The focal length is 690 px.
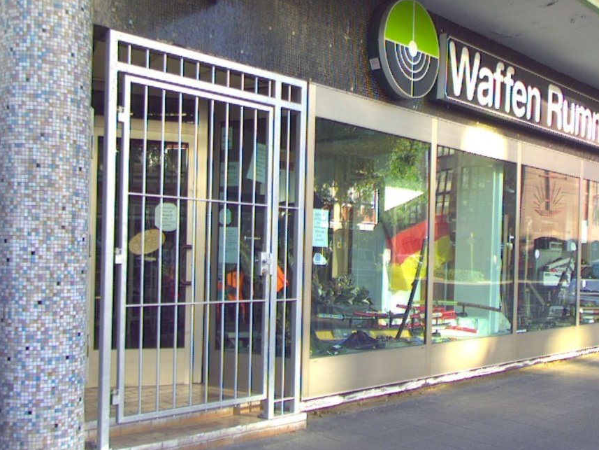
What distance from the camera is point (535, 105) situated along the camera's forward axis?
803 centimetres

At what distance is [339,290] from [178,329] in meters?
3.16

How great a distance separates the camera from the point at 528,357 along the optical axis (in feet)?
27.5

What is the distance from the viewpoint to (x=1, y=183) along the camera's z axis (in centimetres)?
399

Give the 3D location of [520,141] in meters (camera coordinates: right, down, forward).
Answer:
(2.55, -0.92, 8.19)

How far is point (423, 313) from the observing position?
7.26 m

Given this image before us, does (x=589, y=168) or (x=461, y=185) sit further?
(x=589, y=168)

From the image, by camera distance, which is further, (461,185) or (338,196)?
(461,185)

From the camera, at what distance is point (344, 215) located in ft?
26.6

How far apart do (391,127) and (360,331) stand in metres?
1.89

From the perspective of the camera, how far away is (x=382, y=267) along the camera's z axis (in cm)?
783

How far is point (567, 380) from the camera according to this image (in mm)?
7973

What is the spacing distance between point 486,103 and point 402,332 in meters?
2.39

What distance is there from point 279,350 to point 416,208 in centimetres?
325

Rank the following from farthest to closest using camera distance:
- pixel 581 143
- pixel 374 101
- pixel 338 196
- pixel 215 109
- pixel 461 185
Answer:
pixel 581 143 > pixel 461 185 > pixel 338 196 > pixel 374 101 > pixel 215 109

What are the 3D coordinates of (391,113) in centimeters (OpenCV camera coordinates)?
(84, -97, 641)

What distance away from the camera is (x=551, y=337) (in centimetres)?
857

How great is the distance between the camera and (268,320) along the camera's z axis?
205 inches

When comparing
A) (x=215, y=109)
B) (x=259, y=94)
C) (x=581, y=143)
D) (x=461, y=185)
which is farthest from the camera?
(x=581, y=143)

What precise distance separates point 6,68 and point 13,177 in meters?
0.62

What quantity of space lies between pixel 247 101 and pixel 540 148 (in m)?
4.61

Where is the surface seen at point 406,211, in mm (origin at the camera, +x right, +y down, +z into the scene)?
(1226, -140, 8029)

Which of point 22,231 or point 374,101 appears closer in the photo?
point 22,231
